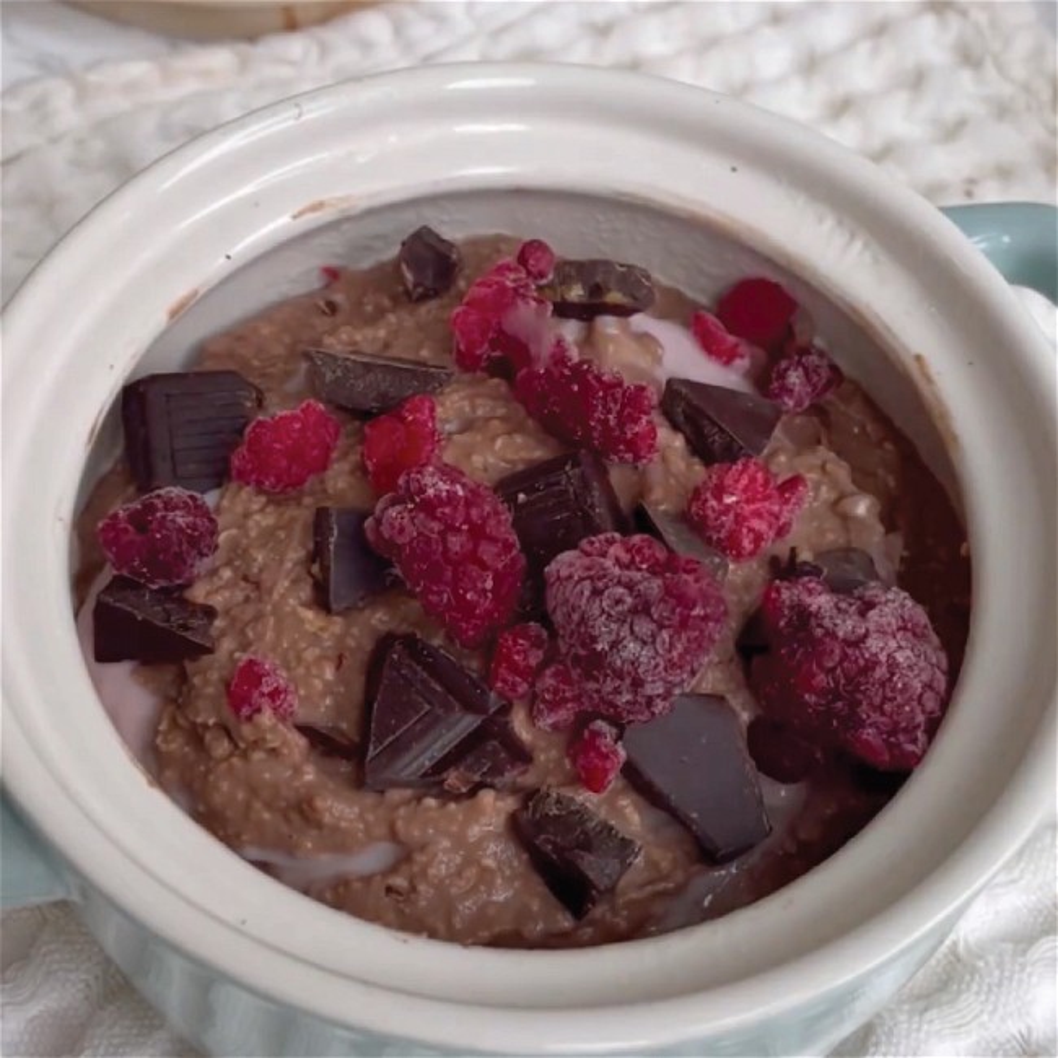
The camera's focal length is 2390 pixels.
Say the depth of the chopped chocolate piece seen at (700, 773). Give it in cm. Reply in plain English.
It's roughly 27 cm from the lens.
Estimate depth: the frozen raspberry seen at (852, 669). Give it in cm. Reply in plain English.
Approximately 27 cm.
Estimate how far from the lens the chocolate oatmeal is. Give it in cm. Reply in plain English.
It's roughly 28 cm from the lens.
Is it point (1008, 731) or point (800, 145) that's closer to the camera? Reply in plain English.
It looks like point (1008, 731) is nearer.
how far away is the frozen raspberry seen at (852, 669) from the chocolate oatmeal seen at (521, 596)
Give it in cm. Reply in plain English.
I'd say 4 cm.
